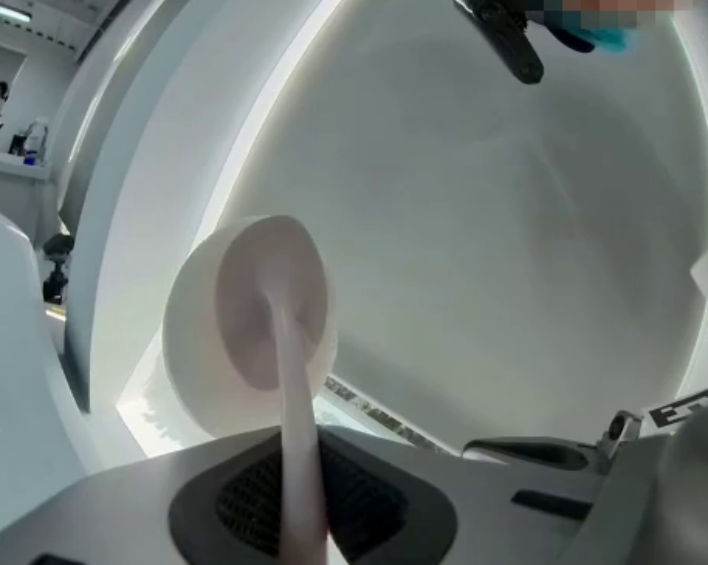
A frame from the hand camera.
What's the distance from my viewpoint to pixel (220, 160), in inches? 13.9 in.
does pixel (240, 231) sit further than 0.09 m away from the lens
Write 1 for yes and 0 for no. 1
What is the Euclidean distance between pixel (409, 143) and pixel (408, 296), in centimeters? 20.4 cm.
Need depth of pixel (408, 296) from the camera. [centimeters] 28.8 cm.
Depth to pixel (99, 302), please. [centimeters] 23.4 cm.
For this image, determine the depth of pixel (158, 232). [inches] 11.8 in.
